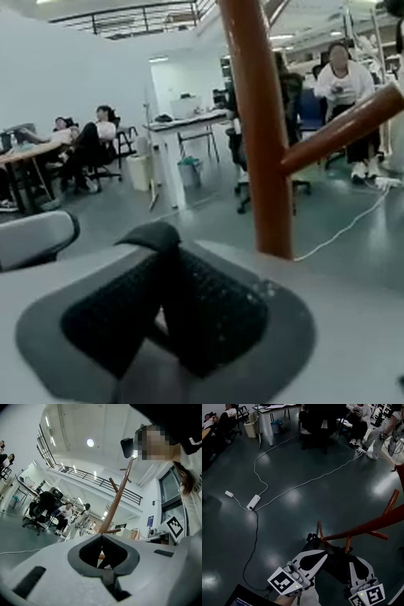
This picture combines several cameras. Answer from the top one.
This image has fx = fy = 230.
Operator: Need depth of the coat rack at [237, 14] from the camera.
Robot: About 12.5 cm from the camera.
Operator: What's the straight distance from pixel [309, 147] over to the coat rack at [237, 14]?
Robot: ~10.4 cm
Operator: whether pixel [91, 65] is farther from the viewer than pixel [16, 256]
Robot: Yes.
